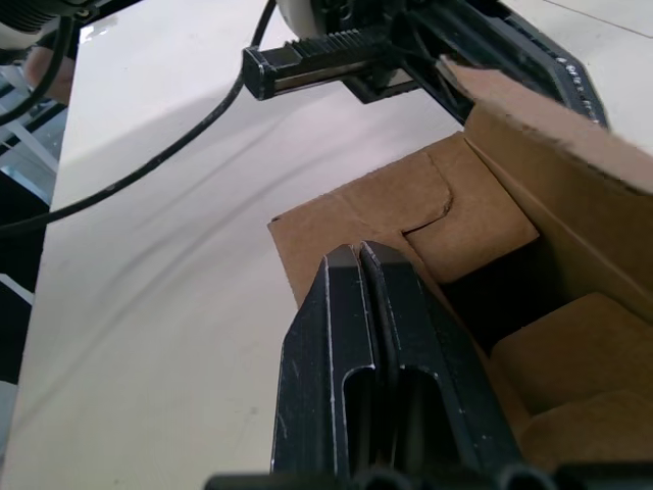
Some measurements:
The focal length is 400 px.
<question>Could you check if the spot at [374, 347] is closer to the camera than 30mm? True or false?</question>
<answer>false</answer>
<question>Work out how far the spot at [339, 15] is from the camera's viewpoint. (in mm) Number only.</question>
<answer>135</answer>
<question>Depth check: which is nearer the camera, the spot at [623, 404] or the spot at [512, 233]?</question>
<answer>spot at [623, 404]</answer>
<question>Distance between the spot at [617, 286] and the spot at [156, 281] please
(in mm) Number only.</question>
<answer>196</answer>
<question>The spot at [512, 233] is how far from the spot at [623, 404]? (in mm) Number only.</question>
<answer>46</answer>
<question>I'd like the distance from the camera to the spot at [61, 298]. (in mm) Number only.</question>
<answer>223</answer>
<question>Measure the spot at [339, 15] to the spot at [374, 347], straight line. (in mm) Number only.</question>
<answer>118</answer>
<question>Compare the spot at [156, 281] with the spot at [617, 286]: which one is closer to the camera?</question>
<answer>spot at [617, 286]</answer>
